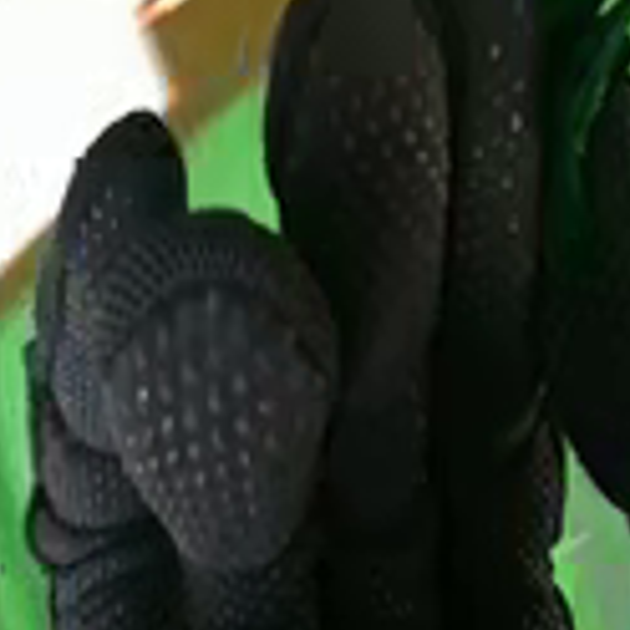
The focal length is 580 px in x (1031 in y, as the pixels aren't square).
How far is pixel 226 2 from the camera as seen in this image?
1.103 feet

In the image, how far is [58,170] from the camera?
0.333 meters

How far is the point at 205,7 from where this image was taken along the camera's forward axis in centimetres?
32.6

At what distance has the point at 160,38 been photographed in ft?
1.039

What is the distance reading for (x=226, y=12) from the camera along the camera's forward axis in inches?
13.42

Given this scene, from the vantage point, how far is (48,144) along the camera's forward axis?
313 millimetres

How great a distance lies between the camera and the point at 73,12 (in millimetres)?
264

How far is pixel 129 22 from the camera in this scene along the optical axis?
0.293 meters
